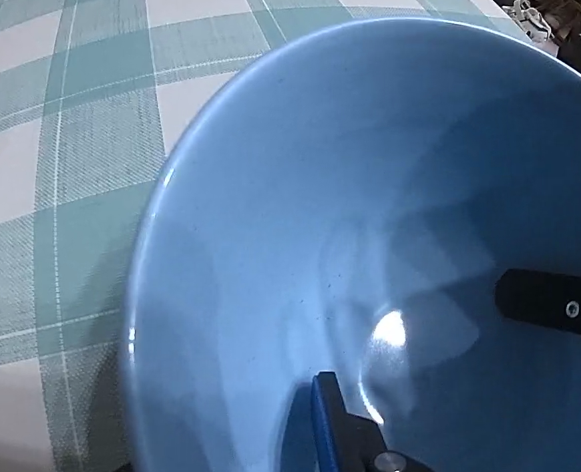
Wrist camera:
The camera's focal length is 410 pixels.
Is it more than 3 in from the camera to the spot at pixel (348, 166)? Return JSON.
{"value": true}

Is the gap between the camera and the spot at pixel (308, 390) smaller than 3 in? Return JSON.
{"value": false}

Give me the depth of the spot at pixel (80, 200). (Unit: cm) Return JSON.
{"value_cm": 18.5}

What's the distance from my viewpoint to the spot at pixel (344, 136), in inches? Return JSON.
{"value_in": 4.7}

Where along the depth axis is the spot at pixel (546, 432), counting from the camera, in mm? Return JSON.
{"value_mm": 120}

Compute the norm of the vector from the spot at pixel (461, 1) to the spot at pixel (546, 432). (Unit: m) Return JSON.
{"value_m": 0.378}

